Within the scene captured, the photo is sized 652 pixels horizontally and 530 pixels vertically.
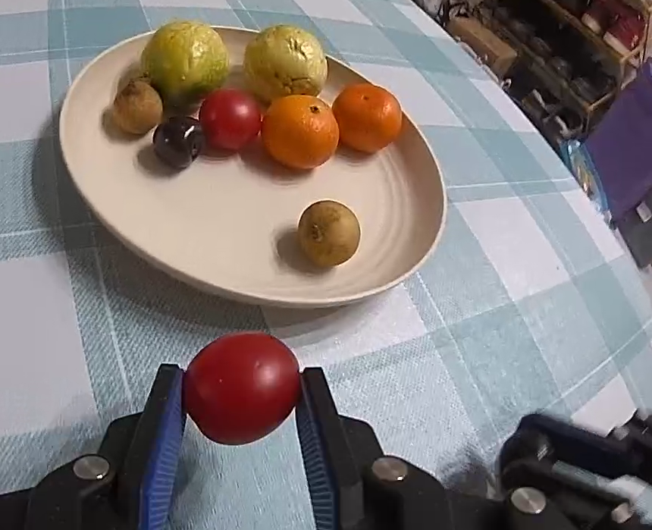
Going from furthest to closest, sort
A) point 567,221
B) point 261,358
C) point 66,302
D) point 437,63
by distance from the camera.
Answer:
point 437,63
point 567,221
point 66,302
point 261,358

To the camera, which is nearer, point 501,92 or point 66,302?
point 66,302

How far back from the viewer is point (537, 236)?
31.3cm

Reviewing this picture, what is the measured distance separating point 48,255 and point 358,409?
0.467ft

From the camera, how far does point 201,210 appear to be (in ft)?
0.676

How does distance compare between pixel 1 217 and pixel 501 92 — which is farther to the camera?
pixel 501 92

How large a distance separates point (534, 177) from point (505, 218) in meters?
0.087

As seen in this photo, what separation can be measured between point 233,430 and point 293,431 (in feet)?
0.203

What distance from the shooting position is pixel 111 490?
2.86 inches

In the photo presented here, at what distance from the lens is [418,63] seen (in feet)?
1.324

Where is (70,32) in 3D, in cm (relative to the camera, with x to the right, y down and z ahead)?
(-16.7, -15.9, 25.3)

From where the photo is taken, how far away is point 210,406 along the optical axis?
0.361ft

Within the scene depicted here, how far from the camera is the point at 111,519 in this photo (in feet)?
0.218

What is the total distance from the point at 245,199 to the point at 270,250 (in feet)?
0.099

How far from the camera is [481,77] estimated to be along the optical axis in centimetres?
44.8

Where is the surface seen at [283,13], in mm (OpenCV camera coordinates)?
(-30, -220, 367)

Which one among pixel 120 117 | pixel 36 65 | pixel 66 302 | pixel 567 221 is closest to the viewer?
pixel 66 302

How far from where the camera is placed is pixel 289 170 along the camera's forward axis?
24.2cm

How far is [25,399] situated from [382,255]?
0.557ft

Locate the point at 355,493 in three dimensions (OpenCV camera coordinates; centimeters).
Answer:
(0.7, 4.3, 8.1)

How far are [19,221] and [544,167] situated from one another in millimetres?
400

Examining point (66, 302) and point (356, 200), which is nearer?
point (66, 302)

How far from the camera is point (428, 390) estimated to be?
8.00 inches
